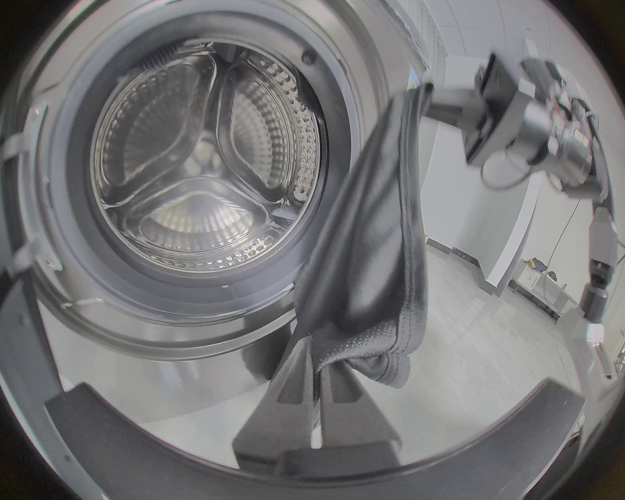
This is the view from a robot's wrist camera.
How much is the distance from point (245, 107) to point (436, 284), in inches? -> 56.7 inches.
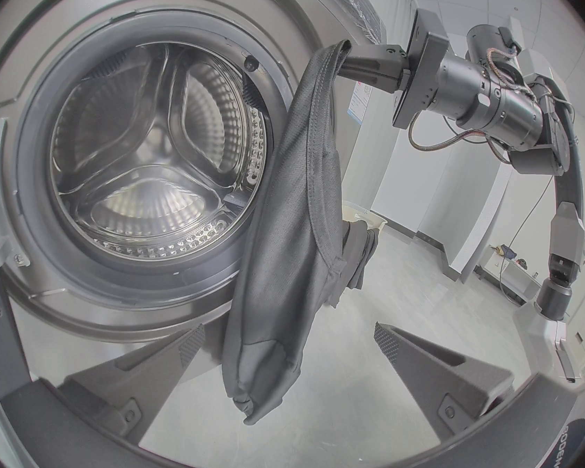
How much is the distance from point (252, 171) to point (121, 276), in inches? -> 16.4 inches.
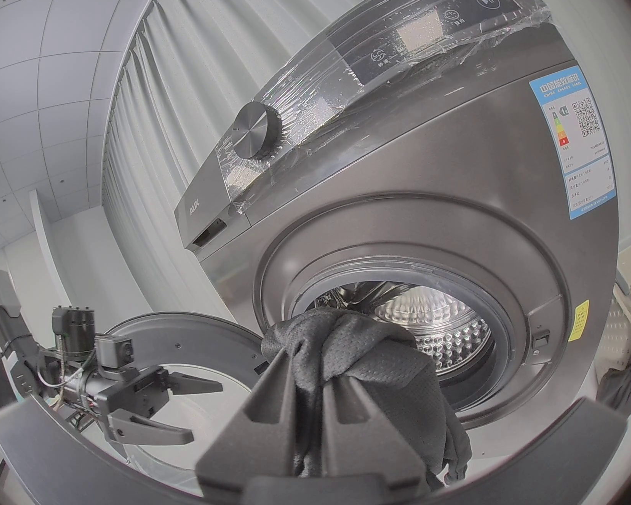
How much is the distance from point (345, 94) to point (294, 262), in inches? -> 7.7 inches.
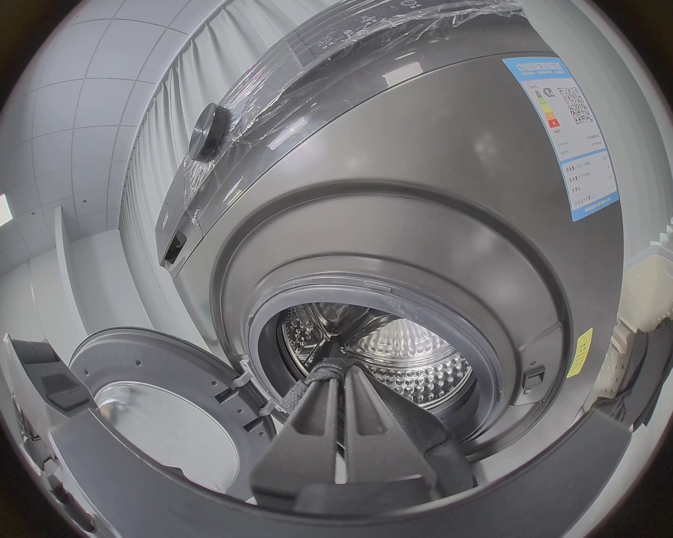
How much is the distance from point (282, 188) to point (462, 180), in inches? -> 4.8 inches.
